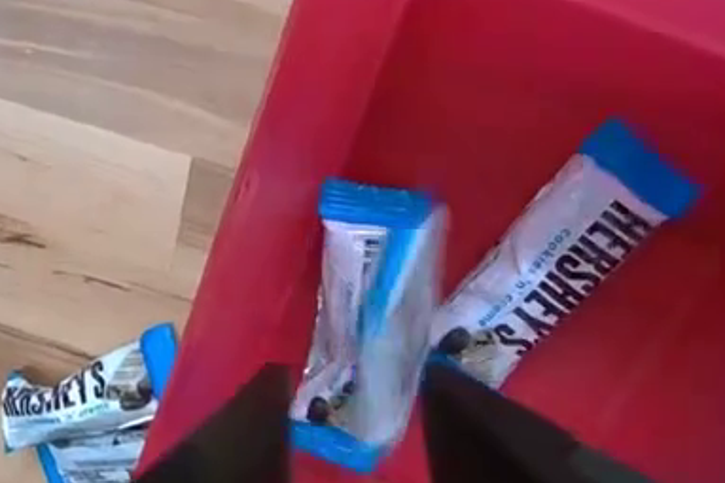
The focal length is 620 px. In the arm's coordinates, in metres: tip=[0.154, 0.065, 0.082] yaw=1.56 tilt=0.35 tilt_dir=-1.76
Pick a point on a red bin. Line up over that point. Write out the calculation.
Red bin: pixel (674, 302)
Spot straight below the gripper: (421, 291)
Gap right in the image ≈ 0.066 m
Gap up in the image ≈ -0.007 m
Image right, in the arm's axes = (cos(yaw), sin(yaw)) = (cos(1.56), sin(1.56)) = (0.011, 1.000)
Image up, in the arm's axes = (-sin(yaw), cos(yaw)) = (-1.000, 0.011)
Move = gap right * image right + gap up * image up = 0.066 * (0.011, 1.000) + (-0.007) * (-1.000, 0.011) = (0.008, 0.066) m
Goal = tip + move = (0.154, 0.065) + (0.008, 0.066) = (0.162, 0.131) m
Length of the move = sqrt(0.008^2 + 0.066^2) = 0.066 m
Lined up before the move (within 0.02 m)? 0.066 >= 0.02, so no
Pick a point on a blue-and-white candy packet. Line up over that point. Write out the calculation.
Blue-and-white candy packet: pixel (366, 321)
Spot straight below the gripper: (421, 291)
Gap right in the image ≈ -0.014 m
Gap up in the image ≈ -0.008 m
Image right, in the arm's axes = (cos(yaw), sin(yaw)) = (cos(1.56), sin(1.56)) = (0.011, 1.000)
Image up, in the arm's axes = (-sin(yaw), cos(yaw)) = (-1.000, 0.011)
Move = gap right * image right + gap up * image up = -0.014 * (0.011, 1.000) + (-0.008) * (-1.000, 0.011) = (0.008, -0.014) m
Goal = tip + move = (0.154, 0.065) + (0.008, -0.014) = (0.162, 0.051) m
Length of the move = sqrt(0.008^2 + (-0.014)^2) = 0.016 m
Lined up before the move (within 0.02 m)? 0.016 < 0.02, so yes
